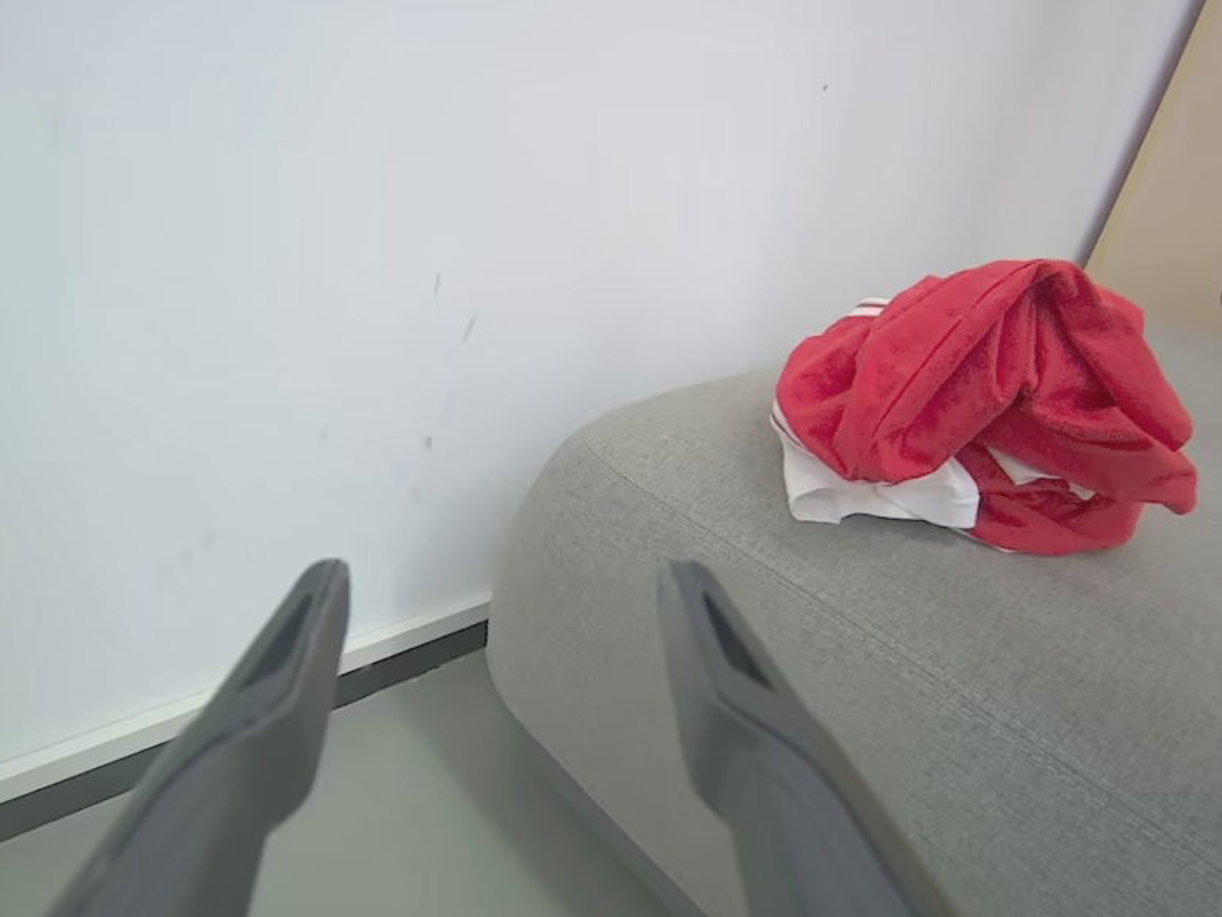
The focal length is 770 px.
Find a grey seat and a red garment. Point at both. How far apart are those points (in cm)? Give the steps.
Grey seat: at (1174, 730), depth: about 32.7 cm
Red garment: at (1003, 362), depth: about 36.0 cm
Gap across the image: about 17.8 cm
Depth gap = 36.0 - 32.7 = 3.3 cm
Straight-line distance = sqrt(gap across the image^2 + depth gap^2) = sqrt(17.8^2 + 3.3^2) = 18.1 cm
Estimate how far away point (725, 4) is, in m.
0.58
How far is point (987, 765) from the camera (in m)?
0.34
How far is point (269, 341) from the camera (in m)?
0.50
